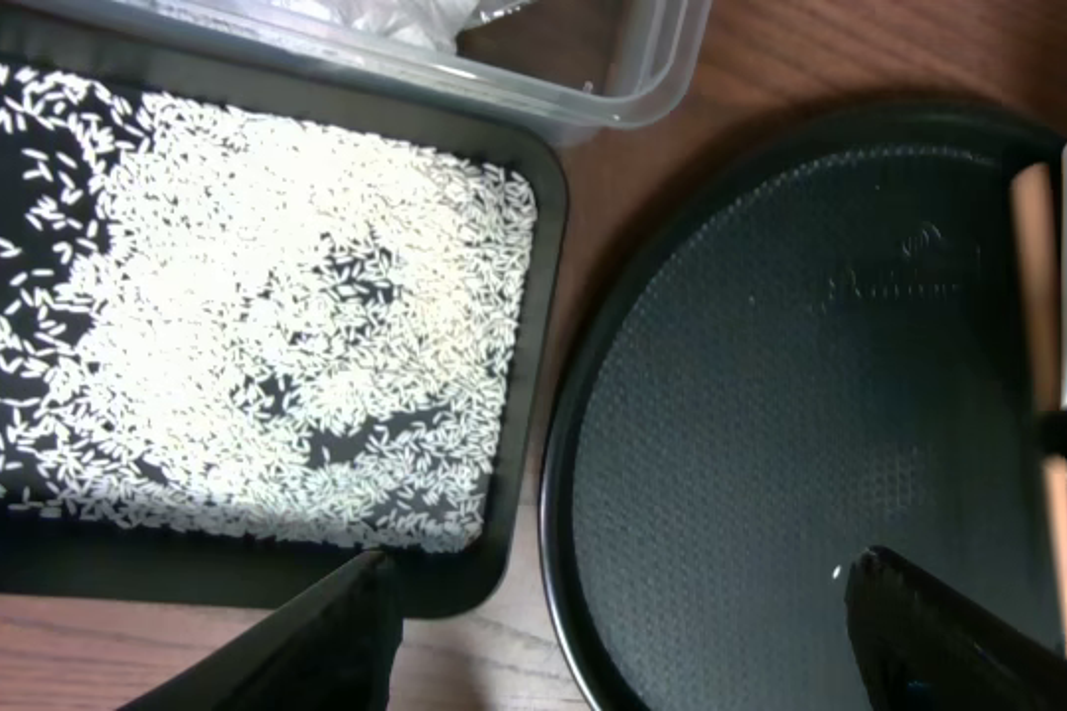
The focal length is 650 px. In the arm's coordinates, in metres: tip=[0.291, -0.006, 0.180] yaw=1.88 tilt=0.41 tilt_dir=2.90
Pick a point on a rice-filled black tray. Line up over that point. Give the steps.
Rice-filled black tray: pixel (62, 553)
Spot straight below the gripper: (531, 387)
Offset right in the picture ≈ -0.175 m
Offset up in the picture ≈ -0.058 m
Picture right, in the arm's axes = (cos(yaw), sin(yaw)) = (cos(1.88), sin(1.88)) = (-0.304, 0.953)
Picture up, in the arm's axes = (-sin(yaw), cos(yaw)) = (-0.953, -0.304)
Move = offset right * picture right + offset up * picture up = -0.175 * (-0.304, 0.953) + (-0.058) * (-0.953, -0.304) = (0.108, -0.149) m
Target = tip + move = (0.291, -0.006) + (0.108, -0.149) = (0.399, -0.155) m
Distance to move = sqrt(0.108^2 + (-0.149)^2) = 0.184 m
Lined up already (within 0.02 m)? 0.184 >= 0.02, so no
